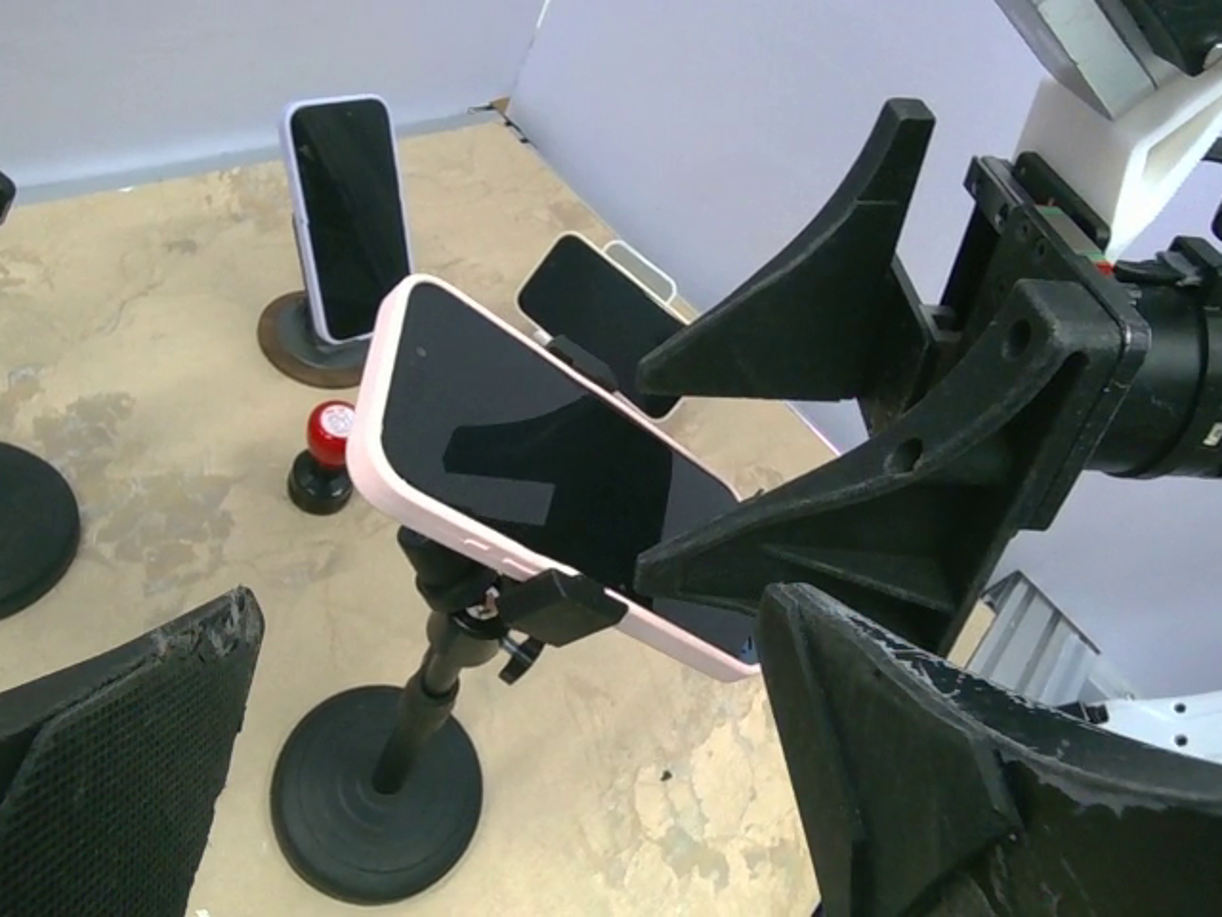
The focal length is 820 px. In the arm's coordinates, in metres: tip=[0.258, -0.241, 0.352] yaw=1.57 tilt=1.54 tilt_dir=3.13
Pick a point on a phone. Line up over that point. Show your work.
Phone: at (506, 459)
Spot straight below the gripper: below the picture
Gap right in the picture: about 0.005 m
Gap up in the picture: about 0.066 m
Picture right, in the arm's axes = (cos(yaw), sin(yaw)) = (cos(1.57), sin(1.57)) = (0.001, 1.000)
Picture up, in the arm's axes = (-sin(yaw), cos(yaw)) = (-1.000, 0.001)
Move = gap right * picture right + gap up * picture up = 0.005 * (0.001, 1.000) + 0.066 * (-1.000, 0.001) = (-0.066, 0.005) m
New position = tip + move = (0.258, -0.241) + (-0.066, 0.005) = (0.192, -0.236) m
Distance to move = sqrt((-0.066)^2 + 0.005^2) = 0.066 m
Lined up to begin with (within 0.02 m)? 0.066 >= 0.02, so no
